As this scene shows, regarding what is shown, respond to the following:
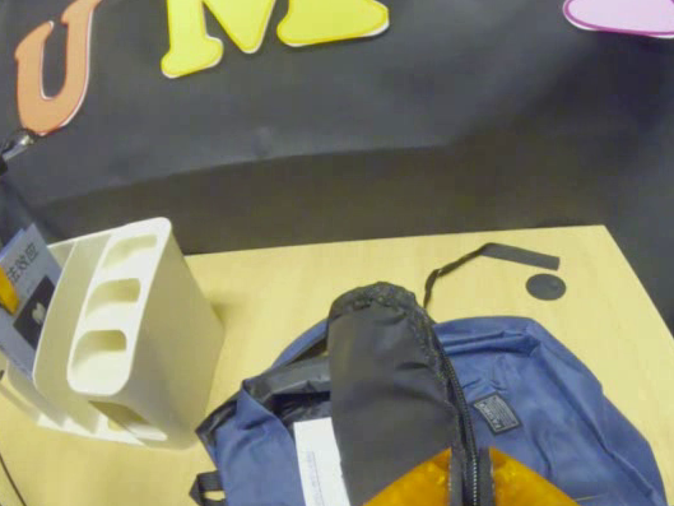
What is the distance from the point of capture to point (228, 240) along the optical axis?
30.02 inches

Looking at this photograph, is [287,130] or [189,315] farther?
[287,130]

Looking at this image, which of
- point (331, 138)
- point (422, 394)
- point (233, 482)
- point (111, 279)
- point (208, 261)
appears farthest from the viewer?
point (208, 261)

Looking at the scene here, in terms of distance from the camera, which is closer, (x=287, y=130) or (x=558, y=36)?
(x=558, y=36)

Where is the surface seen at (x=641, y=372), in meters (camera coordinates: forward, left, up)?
(0.362, -0.336, -0.148)

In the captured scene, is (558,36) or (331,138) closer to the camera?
(558,36)

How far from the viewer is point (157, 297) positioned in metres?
0.441

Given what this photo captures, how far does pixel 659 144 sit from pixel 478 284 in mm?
353

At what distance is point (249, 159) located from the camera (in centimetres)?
62.9

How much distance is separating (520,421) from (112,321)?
1.486 feet

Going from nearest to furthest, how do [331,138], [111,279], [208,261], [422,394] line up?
[422,394]
[111,279]
[331,138]
[208,261]

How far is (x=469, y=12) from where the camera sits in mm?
423

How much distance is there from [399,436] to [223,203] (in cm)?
61.2

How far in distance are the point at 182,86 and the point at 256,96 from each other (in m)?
0.140

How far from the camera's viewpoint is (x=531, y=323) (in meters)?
0.412

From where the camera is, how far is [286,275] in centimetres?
68.8

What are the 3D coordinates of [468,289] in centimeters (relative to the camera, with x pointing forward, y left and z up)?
(56.5, -18.3, -5.7)

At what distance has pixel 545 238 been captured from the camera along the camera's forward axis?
61.8 centimetres

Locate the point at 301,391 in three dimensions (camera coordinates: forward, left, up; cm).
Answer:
(43.0, 4.5, -16.4)

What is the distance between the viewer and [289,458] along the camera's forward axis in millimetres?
369

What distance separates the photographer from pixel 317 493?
1.074ft

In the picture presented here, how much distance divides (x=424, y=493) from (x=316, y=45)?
1.863 ft

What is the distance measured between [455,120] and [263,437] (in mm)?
491
